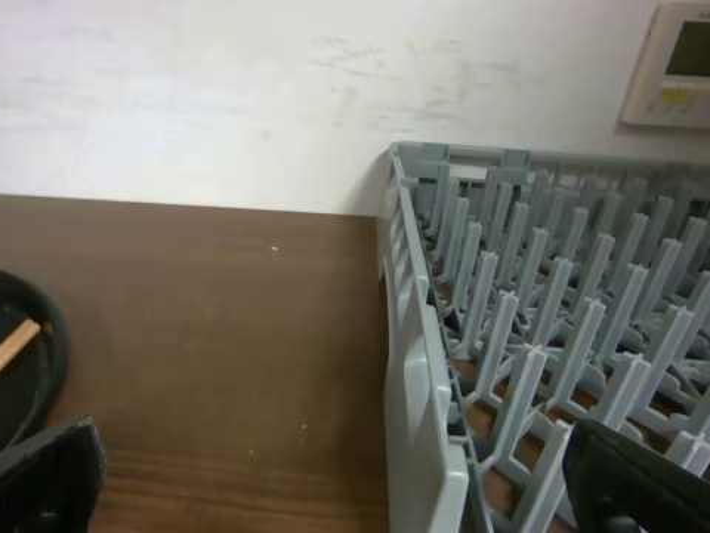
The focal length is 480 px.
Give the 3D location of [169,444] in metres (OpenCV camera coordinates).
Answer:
(-0.116, 0.112, 0.293)

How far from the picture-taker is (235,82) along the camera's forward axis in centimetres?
54.3

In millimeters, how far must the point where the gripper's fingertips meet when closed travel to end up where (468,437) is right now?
108

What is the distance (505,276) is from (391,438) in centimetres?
27.2

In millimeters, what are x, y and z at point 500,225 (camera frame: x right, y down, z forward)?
(176, -49, 592)

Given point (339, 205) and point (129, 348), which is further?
point (339, 205)

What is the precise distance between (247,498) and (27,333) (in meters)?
0.219

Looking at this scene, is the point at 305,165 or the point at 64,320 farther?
the point at 305,165

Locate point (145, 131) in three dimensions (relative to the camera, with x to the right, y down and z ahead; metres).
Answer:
(-0.253, -0.164, 0.564)

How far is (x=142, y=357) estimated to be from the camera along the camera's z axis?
1.179ft

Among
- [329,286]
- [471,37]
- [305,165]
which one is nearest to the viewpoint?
[329,286]

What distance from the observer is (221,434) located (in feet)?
0.998

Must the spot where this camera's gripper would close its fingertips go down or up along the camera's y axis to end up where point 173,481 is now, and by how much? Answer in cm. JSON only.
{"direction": "down", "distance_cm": 9.0}

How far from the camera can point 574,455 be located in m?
0.094

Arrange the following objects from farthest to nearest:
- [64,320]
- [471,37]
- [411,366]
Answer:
1. [471,37]
2. [64,320]
3. [411,366]

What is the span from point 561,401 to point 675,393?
4.00 inches

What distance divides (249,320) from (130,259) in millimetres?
166

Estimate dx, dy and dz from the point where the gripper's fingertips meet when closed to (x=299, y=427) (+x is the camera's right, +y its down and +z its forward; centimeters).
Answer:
(-3.1, 7.2, 22.1)

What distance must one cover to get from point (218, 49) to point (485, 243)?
381 mm

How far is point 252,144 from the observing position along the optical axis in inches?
22.77

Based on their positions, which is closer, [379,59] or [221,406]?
[221,406]

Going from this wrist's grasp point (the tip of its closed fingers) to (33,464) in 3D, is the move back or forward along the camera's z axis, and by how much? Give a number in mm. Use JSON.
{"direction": "back", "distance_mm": 24}

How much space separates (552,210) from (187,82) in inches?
17.80

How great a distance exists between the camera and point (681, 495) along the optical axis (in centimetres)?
6.8

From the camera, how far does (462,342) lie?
1.272ft

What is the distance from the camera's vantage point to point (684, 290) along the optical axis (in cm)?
51.2

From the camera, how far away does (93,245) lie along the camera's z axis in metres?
0.505
